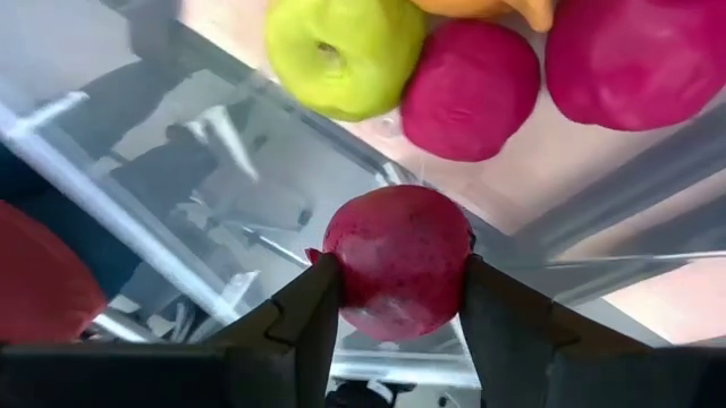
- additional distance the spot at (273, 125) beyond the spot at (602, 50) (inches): 5.6
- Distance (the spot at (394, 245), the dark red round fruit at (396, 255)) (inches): 0.1
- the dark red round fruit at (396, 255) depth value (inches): 3.6
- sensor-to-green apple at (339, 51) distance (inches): 5.6
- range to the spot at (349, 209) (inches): 4.1
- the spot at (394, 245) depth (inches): 3.6
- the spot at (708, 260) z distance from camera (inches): 9.6
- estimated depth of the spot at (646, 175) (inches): 8.4
